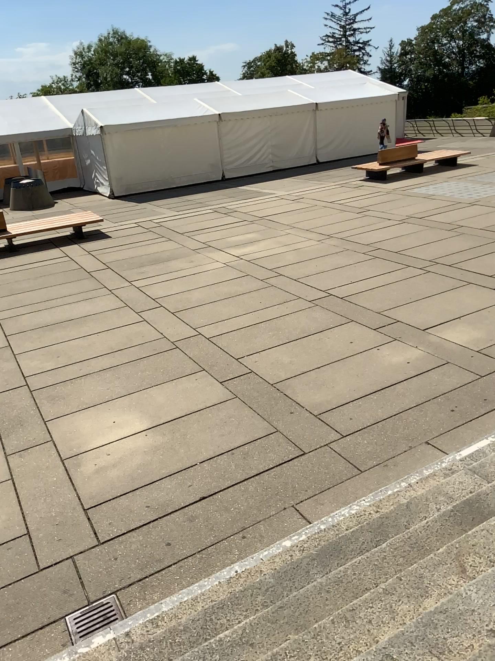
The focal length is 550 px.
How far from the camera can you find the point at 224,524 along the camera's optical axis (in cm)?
380

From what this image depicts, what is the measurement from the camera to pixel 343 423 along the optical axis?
4.84 m

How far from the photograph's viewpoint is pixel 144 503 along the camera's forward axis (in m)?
4.03

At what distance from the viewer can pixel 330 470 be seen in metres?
4.29

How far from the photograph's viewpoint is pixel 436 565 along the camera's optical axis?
2.62m

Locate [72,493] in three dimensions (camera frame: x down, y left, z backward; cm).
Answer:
(130, 134, -419)

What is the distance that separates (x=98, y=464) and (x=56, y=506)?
51 cm

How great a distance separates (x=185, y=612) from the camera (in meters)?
2.90

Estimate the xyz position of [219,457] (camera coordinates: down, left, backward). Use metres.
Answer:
(1.10, 0.23, -4.52)

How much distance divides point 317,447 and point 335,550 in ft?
4.65

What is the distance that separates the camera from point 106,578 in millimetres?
3422

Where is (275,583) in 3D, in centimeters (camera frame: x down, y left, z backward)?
(142, -16, -298)

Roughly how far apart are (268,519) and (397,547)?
1124 millimetres

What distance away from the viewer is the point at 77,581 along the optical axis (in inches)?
134

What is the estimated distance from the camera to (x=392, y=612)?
7.81ft
